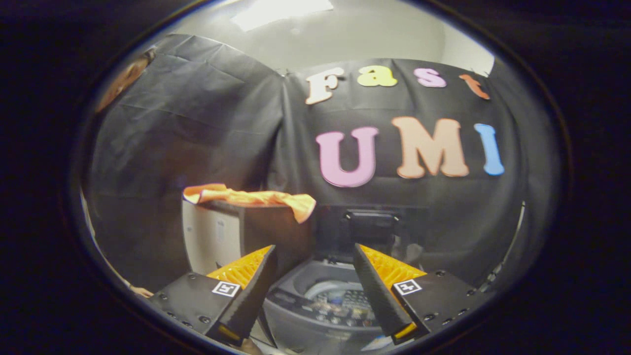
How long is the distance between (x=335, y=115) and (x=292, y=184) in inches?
20.51

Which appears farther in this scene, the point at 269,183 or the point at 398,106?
the point at 269,183

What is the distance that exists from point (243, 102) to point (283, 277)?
3.513ft

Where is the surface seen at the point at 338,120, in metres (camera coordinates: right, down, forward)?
(0.105, -0.402, 0.827)

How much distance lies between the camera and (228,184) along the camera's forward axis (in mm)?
753

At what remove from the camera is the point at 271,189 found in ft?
3.10

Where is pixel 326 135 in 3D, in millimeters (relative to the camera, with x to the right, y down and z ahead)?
(39, -303, 850)

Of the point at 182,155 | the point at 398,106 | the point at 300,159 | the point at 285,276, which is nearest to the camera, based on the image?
the point at 285,276

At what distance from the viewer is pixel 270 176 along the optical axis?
962 mm

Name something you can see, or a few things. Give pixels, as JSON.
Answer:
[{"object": "small grey top-loading washing machine", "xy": [315, 296]}, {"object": "person", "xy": [123, 81]}, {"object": "box", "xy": [236, 236]}, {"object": "orange cloth", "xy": [251, 197]}]

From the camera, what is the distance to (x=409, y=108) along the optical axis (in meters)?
0.65

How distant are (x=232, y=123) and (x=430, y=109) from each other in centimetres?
108.2

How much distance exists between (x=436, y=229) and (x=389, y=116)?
67.0cm

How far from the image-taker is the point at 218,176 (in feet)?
2.31

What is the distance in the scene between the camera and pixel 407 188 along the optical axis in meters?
0.65

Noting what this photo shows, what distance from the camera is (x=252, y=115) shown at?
867mm

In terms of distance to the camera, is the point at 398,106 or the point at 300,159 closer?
the point at 398,106

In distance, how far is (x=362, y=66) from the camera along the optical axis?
0.81 metres
